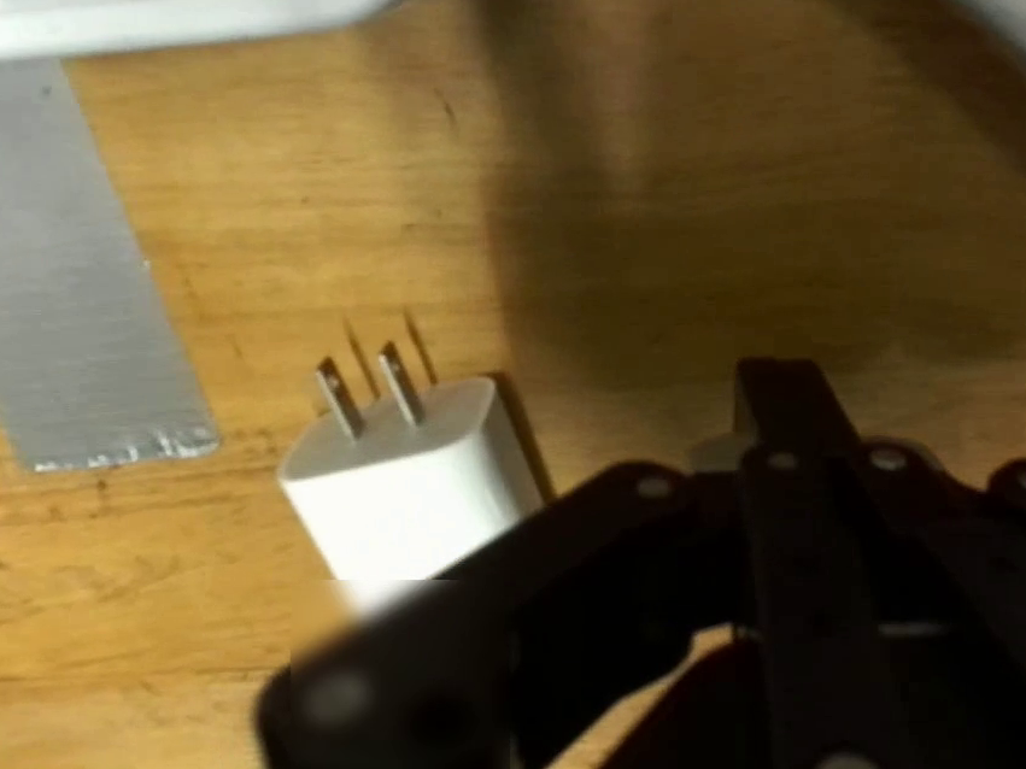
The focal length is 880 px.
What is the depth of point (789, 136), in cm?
15.7
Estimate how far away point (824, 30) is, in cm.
14.9
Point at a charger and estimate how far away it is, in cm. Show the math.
Location: (404, 493)
Endpoints: (296, 512), (506, 400)
Apparent span = sqrt((506 - 296)**2 + (512 - 400)**2) = 238 px
Physical span ~ 4.5 cm
Distance = focal length * physical span / apparent span = 880 * 4.5 / 238 = 16.6 cm
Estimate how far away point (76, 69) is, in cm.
15.7
